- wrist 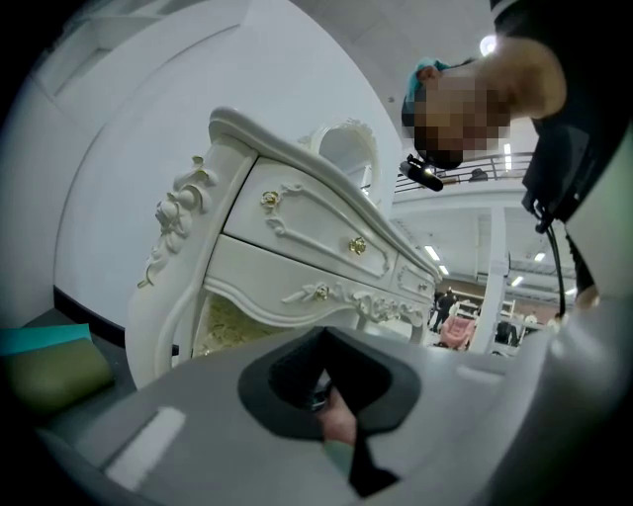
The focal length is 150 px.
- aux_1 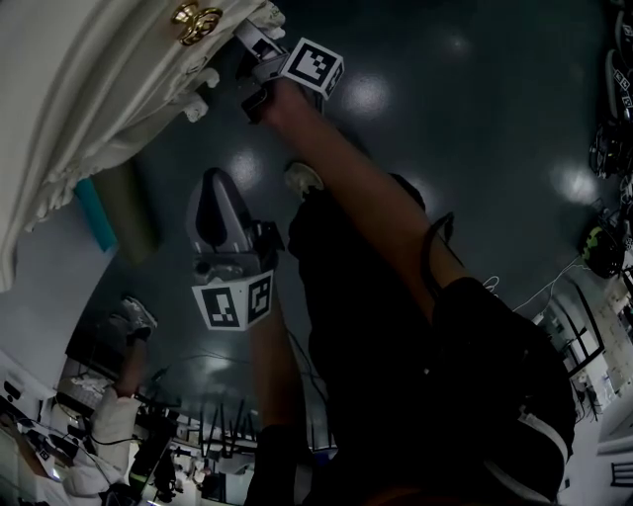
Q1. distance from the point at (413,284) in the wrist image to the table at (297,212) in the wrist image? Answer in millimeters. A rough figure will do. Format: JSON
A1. {"result_mm": 461}

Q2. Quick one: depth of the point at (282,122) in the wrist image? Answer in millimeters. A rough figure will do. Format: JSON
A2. {"result_mm": 540}

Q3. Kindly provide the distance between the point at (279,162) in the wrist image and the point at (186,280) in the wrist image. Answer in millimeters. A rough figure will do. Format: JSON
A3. {"result_mm": 188}

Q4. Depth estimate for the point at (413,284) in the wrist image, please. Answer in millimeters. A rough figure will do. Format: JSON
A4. {"result_mm": 452}

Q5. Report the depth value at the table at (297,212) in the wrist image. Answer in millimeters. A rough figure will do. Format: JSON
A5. {"result_mm": 189}

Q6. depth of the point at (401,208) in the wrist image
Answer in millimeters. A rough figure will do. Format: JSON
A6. {"result_mm": 2942}

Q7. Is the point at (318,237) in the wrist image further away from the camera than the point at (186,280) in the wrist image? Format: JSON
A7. {"result": true}

